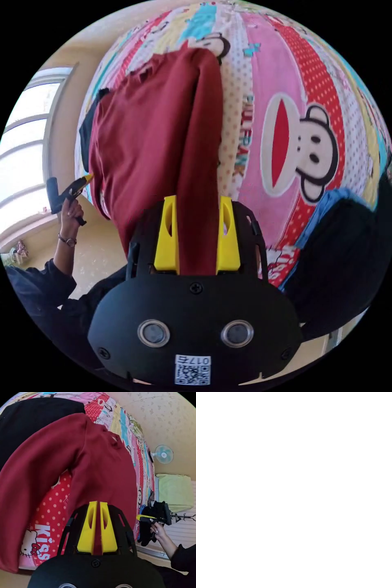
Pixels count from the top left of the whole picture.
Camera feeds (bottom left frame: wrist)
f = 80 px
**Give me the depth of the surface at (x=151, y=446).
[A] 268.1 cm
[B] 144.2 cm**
[B] 144.2 cm

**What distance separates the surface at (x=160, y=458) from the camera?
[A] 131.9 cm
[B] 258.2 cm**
[A] 131.9 cm

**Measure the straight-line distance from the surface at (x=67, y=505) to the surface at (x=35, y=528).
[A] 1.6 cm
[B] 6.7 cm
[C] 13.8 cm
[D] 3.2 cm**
[C] 13.8 cm

